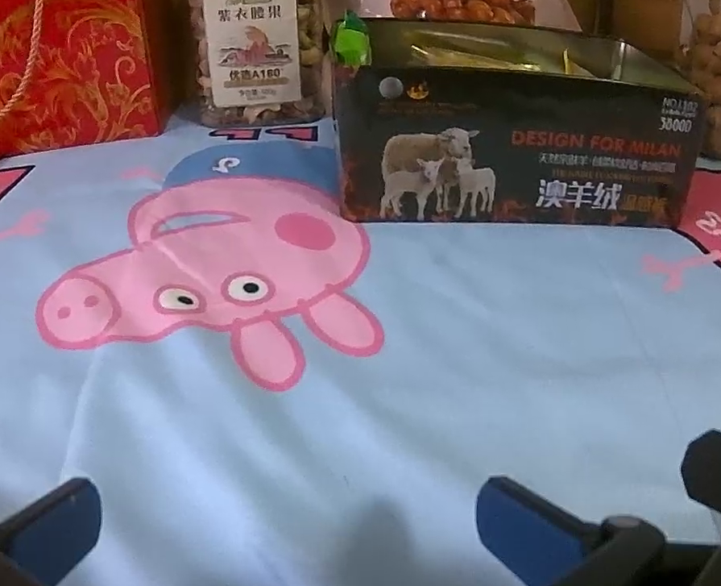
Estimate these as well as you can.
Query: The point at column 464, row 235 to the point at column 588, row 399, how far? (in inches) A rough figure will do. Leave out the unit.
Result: 4
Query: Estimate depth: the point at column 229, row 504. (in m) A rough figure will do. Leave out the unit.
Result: 0.17
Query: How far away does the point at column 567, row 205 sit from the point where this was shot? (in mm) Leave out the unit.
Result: 300
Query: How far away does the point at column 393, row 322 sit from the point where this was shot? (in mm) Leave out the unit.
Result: 243
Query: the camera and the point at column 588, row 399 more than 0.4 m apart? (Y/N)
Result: N
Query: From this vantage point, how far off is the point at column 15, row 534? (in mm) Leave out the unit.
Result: 85
